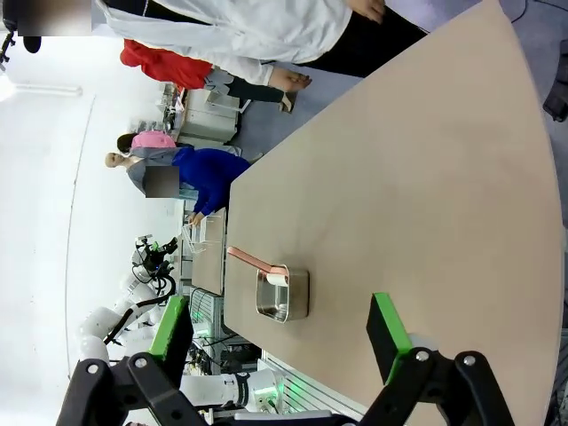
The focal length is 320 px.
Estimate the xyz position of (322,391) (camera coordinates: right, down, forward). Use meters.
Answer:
(0.108, 0.498, 0.831)

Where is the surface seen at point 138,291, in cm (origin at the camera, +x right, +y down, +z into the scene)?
(-58.6, 29.3, 118.1)

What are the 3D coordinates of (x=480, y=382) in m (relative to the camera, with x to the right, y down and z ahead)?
(0.064, 0.054, 0.082)

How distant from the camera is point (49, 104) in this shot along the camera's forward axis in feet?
13.056

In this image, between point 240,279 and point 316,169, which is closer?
point 316,169

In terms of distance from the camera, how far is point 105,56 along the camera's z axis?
376.3 cm

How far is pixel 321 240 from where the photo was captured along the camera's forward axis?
668 mm

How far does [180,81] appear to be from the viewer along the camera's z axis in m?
2.603

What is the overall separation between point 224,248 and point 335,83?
1491 mm

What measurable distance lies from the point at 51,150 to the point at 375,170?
5233 millimetres

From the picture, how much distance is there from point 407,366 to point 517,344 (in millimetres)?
289

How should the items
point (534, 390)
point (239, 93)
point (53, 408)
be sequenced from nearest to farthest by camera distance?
point (534, 390) → point (239, 93) → point (53, 408)

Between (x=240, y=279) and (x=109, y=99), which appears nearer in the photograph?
(x=240, y=279)

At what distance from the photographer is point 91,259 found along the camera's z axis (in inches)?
167.35

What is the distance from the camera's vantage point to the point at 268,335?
0.850m

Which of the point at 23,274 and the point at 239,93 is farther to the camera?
the point at 23,274

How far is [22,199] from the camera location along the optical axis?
145.73 inches

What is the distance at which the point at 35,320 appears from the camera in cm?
361.9

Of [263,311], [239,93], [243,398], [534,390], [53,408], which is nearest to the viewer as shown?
[534,390]

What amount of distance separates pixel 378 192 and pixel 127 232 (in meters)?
4.840

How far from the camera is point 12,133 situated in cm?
362.2

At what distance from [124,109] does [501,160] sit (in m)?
5.579

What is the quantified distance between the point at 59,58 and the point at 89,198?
7.345ft
